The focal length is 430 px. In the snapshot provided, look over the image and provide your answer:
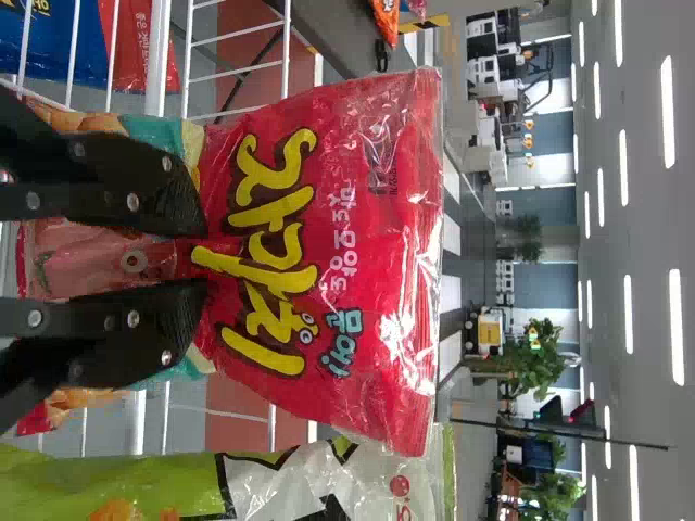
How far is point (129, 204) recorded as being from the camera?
0.415 feet

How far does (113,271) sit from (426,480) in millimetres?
169

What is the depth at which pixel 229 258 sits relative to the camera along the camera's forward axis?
0.143m

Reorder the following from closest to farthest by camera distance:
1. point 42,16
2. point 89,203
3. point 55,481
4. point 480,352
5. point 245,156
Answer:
point 89,203 < point 245,156 < point 55,481 < point 42,16 < point 480,352

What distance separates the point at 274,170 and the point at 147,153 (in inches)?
1.54

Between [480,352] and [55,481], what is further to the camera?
[480,352]

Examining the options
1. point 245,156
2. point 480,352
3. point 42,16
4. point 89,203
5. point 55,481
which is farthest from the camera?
point 480,352

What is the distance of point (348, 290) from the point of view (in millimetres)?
130

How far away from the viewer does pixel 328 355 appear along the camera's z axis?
0.441 ft

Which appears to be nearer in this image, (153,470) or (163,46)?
(153,470)

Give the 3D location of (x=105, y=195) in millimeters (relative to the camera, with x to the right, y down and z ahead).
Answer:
(-69, -18, 119)

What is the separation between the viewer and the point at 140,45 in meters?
0.292

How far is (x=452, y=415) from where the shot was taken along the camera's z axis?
5.970 meters

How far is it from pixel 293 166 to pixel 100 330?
0.074m

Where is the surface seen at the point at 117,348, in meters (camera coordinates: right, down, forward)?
(-0.067, 0.026, 0.121)

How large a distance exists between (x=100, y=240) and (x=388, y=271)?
4.74 inches

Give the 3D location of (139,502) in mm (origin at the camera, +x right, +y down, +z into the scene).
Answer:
(-96, 111, 192)

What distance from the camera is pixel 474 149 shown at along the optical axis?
6.463 metres

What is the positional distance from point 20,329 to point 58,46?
0.818 feet

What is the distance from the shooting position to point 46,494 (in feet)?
0.624

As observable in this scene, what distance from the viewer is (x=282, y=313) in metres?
0.139

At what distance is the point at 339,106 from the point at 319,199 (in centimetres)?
3.2

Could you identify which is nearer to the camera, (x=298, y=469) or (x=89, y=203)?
(x=89, y=203)
